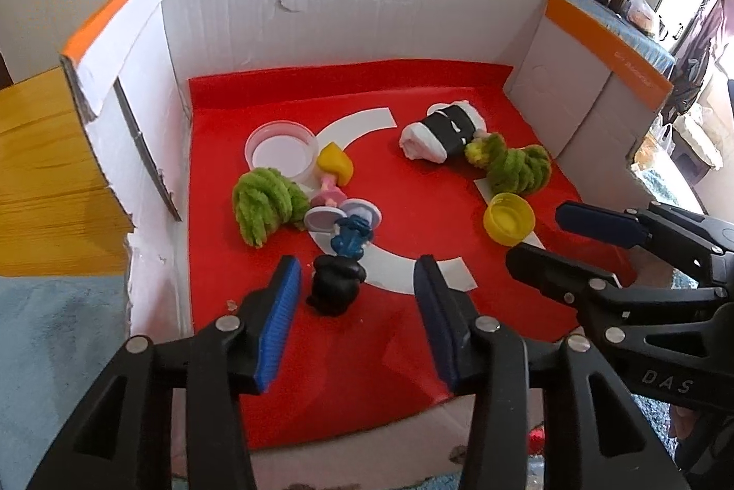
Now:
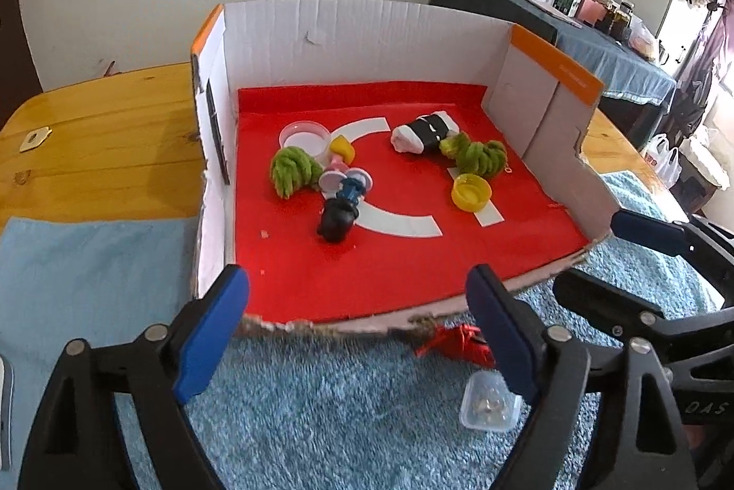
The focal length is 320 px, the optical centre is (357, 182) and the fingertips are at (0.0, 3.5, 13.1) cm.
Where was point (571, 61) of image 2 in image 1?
[631, 49]
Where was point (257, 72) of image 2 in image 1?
[213, 52]
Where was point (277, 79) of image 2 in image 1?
[242, 60]
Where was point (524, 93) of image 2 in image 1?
[562, 79]
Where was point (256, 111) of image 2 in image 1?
[216, 107]
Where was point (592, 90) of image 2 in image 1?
[658, 91]
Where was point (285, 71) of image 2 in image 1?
[252, 49]
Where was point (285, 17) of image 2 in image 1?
out of view
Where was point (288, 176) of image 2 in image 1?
[258, 218]
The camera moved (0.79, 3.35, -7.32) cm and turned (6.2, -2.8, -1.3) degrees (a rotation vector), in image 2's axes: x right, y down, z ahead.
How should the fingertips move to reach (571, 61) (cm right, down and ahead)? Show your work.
Match in image 1: (631, 49)
Lens distortion: too large to triangulate
Depth by eye ≈ 20.9 cm
Right of the camera ≈ 17.9 cm
Down from the camera ≈ -10.1 cm
Offset = (right, down, depth) - fingertips = (17.9, -10.1, 20.9) - (0.0, 3.5, 13.1) = (17.9, -13.6, 7.8) cm
If I closed now, would that point be between the fingertips? no
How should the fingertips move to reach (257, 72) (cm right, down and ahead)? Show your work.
Match in image 1: (213, 52)
Lens distortion: too large to triangulate
Depth by eye ≈ 25.6 cm
Right of the camera ≈ -8.6 cm
Down from the camera ≈ -9.5 cm
Offset = (right, down, depth) - fingertips = (-8.6, -9.5, 25.6) - (0.0, 3.5, 13.1) = (-8.6, -13.0, 12.5) cm
If I closed now, would that point be between the fingertips? no
